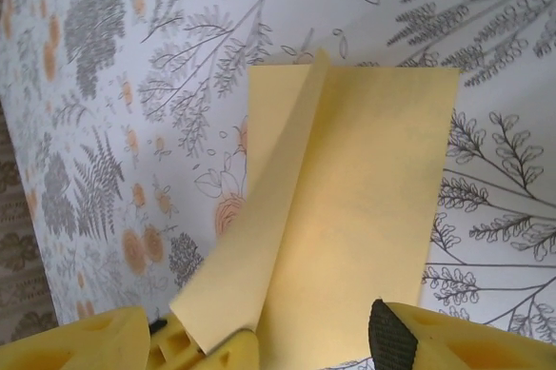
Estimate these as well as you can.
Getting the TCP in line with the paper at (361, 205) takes 4.0 centimetres right and 0.1 centimetres up.
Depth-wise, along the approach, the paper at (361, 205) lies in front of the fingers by 5.8 centimetres.
